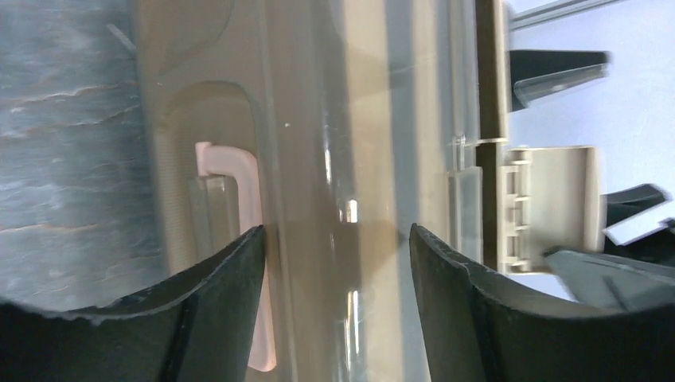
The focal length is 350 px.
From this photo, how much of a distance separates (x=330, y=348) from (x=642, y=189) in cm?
30.2

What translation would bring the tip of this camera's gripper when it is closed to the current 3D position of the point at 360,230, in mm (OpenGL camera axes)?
(9, 2, -3)

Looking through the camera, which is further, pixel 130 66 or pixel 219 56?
pixel 130 66

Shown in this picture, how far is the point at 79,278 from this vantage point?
0.808 feet

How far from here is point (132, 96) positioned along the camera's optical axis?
0.27 metres

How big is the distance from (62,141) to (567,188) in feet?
1.11

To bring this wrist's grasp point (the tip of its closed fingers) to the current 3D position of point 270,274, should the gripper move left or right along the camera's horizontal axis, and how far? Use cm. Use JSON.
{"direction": "left", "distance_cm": 3.1}

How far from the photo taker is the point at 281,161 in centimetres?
15.0

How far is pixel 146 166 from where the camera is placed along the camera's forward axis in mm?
275

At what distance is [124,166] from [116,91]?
0.06 m

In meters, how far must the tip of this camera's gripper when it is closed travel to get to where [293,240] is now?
0.02

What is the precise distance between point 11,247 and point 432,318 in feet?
0.87

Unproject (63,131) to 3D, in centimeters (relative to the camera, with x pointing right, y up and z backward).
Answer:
(-19.5, 4.2, -23.7)

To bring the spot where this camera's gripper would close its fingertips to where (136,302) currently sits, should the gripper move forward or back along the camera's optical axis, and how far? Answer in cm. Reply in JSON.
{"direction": "back", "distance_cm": 7.9}

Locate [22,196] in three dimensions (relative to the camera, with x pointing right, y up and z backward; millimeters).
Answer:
(-210, -3, -224)

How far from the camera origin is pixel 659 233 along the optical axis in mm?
280

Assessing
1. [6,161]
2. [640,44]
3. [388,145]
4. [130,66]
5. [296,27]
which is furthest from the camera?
[640,44]

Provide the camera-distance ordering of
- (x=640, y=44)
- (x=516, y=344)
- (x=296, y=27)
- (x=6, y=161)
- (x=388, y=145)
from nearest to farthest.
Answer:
(x=516, y=344) < (x=296, y=27) < (x=388, y=145) < (x=6, y=161) < (x=640, y=44)

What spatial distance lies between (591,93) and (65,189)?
87.7cm

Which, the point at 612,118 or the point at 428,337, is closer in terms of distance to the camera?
the point at 428,337

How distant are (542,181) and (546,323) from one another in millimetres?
195

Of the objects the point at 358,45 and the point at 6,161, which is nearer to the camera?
the point at 358,45

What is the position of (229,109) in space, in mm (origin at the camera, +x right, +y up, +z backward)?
(-55, 40, -167)

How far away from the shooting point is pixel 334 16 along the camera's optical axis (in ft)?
0.45

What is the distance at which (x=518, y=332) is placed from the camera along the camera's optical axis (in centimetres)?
6.0

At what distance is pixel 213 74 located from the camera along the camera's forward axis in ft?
0.56

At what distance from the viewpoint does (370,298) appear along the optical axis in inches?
6.09
